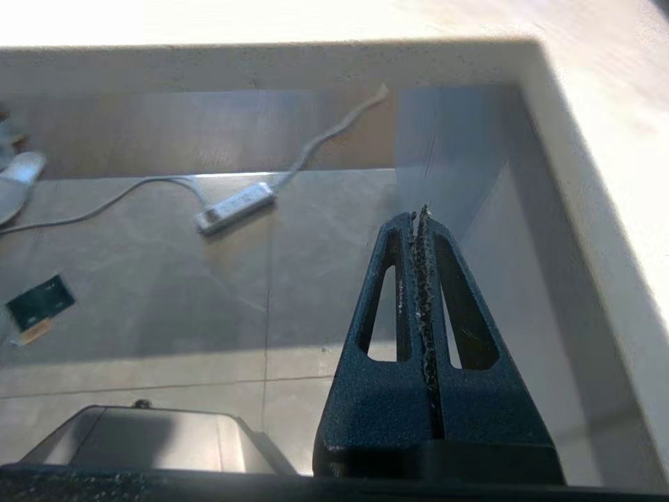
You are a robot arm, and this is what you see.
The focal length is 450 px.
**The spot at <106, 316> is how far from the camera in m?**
1.091 m.

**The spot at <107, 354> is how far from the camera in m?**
1.048 m.

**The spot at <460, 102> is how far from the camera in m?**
0.565 m.

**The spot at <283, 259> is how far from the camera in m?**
1.162 m.

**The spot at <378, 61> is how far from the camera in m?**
0.301 m.

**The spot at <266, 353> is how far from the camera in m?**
1.045 m.

